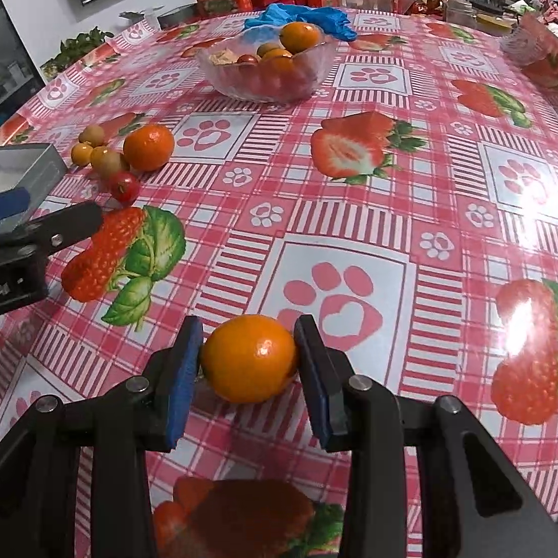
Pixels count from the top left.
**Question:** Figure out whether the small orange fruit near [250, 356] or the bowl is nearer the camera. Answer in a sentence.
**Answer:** Depth-wise, of the bowl and the small orange fruit near [250, 356], the nearer is the small orange fruit.

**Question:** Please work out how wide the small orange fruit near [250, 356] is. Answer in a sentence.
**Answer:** The span of the small orange fruit near [250, 356] from edge to edge is 3.3 centimetres.

